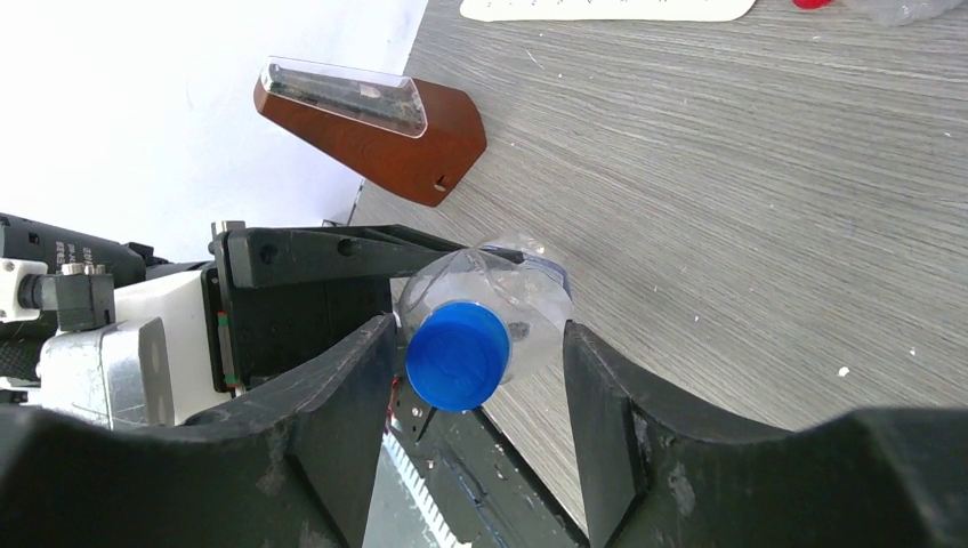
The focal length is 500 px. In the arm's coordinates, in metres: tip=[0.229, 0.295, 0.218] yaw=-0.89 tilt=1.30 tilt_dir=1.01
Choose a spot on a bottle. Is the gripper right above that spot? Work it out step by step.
Bottle: pixel (458, 316)
Going straight down, the gripper lands at: (476, 331)
Gap right in the image ≈ -0.003 m
Gap up in the image ≈ 0.005 m
Image right, in the arm's axes = (cos(yaw), sin(yaw)) = (cos(-0.89), sin(-0.89)) = (0.629, -0.777)
Image up, in the arm's axes = (-sin(yaw), cos(yaw)) = (0.777, 0.629)
Move = gap right × image right + gap up × image up = -0.003 × (0.629, -0.777) + 0.005 × (0.777, 0.629) = (0.002, 0.005) m
Target = tip + move = (0.229, 0.295) + (0.002, 0.005) = (0.231, 0.300) m
Length of the move = √(0.002² + 0.005²) = 0.005 m
Lined up (within 0.02 m)? 0.005 < 0.02, so yes
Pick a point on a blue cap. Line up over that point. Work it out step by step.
Blue cap: pixel (458, 353)
Going straight down, the gripper lands at: (476, 331)
Gap right in the image ≈ -0.003 m
Gap up in the image ≈ -0.007 m
Image right, in the arm's axes = (cos(yaw), sin(yaw)) = (cos(-0.89), sin(-0.89)) = (0.629, -0.777)
Image up, in the arm's axes = (-sin(yaw), cos(yaw)) = (0.777, 0.629)
Move = gap right × image right + gap up × image up = -0.003 × (0.629, -0.777) + (-0.007) × (0.777, 0.629) = (-0.007, -0.002) m
Target = tip + move = (0.229, 0.295) + (-0.007, -0.002) = (0.222, 0.293) m
Length of the move = √((-0.007)² + (-0.002)²) = 0.007 m
Lined up before the move (within 0.02 m)? 0.007 < 0.02, so yes
